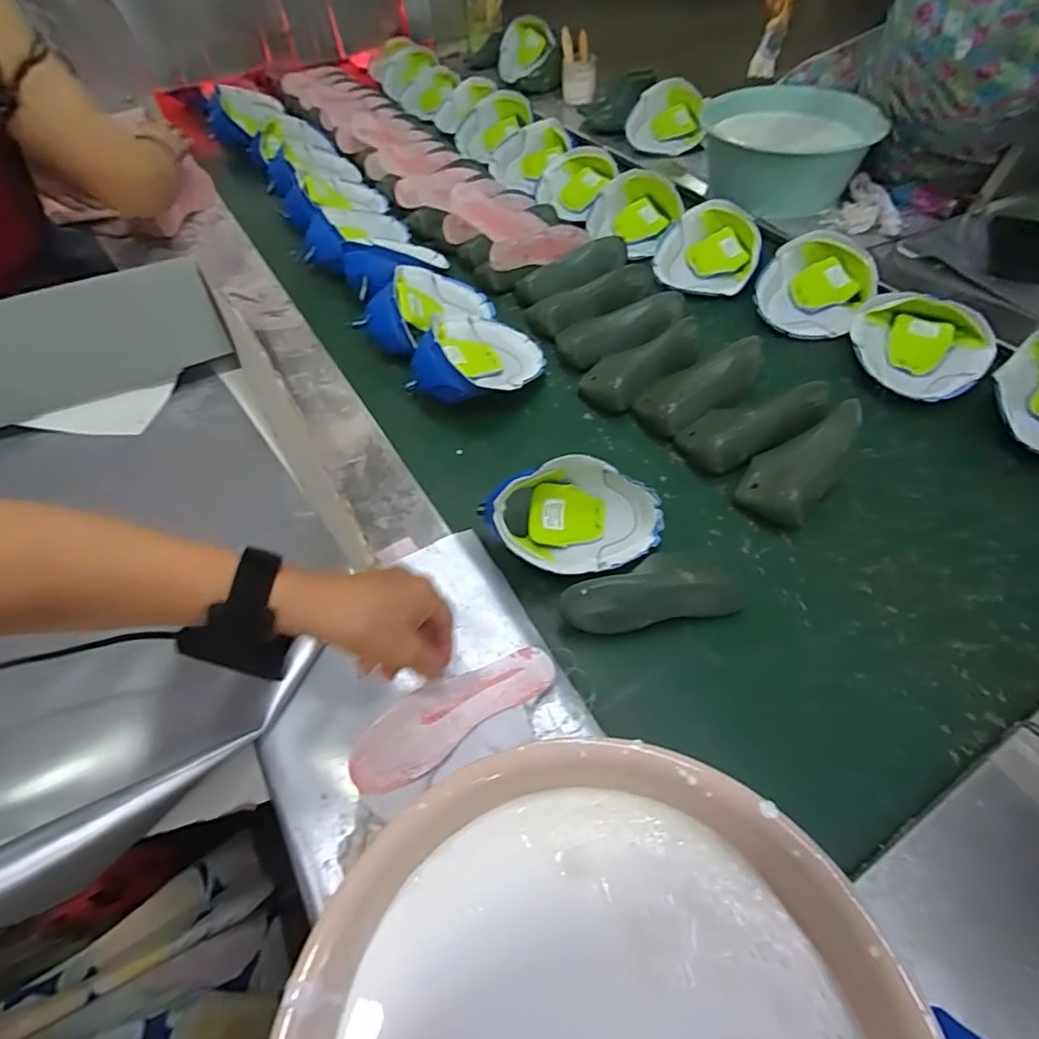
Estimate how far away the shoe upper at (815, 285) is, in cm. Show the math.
Endpoints: (755, 285), (877, 285)
Actual span ≈ 18.3 cm
Span in the image = 877 - 755 = 122 px
Focal length ≈ 560 px
Distance from the camera = focal length · actual span / span in the image = 560 · 18.3 / 122 = 84.0 cm
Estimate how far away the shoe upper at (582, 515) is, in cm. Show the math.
Endpoints: (480, 512), (663, 512)
Actual span ≈ 18.8 cm
Span in the image = 663 - 480 = 183 px
Distance from the camera = focal length · actual span / span in the image = 560 · 18.8 / 183 = 57.5 cm
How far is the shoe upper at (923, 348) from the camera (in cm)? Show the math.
Endpoints: (850, 341), (997, 341)
Actual span ≈ 19.7 cm
Span in the image = 997 - 850 = 147 px
Distance from the camera = focal length · actual span / span in the image = 560 · 19.7 / 147 = 75.0 cm
